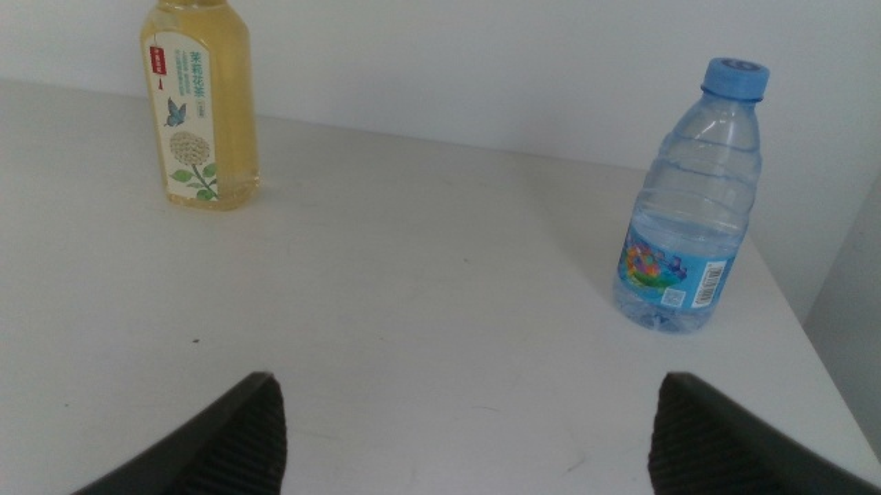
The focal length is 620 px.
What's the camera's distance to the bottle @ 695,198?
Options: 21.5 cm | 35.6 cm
35.6 cm
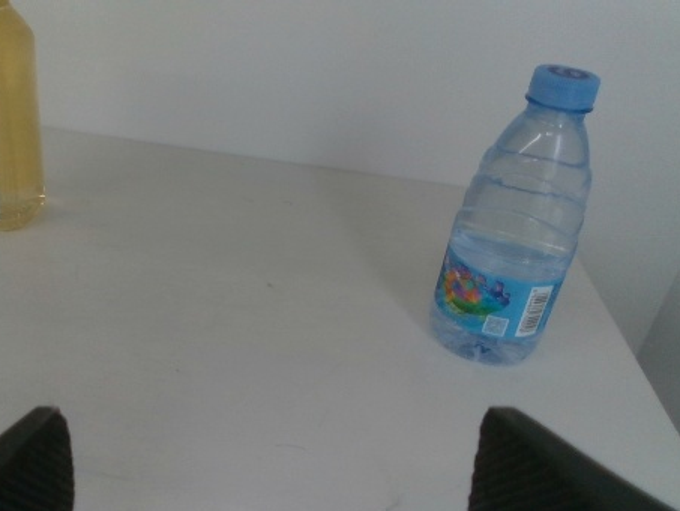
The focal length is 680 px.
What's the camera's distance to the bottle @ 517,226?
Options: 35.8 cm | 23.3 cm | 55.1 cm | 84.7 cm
35.8 cm
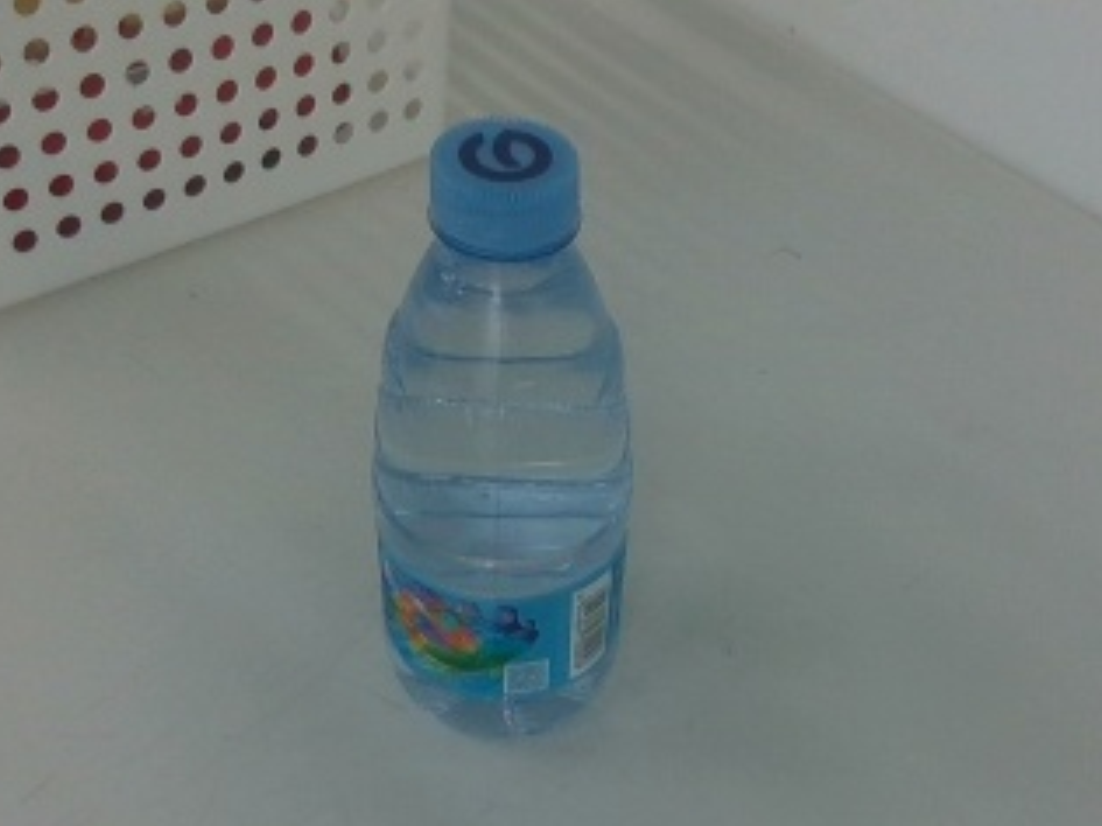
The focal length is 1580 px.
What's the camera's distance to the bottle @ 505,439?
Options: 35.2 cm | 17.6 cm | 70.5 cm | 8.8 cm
35.2 cm
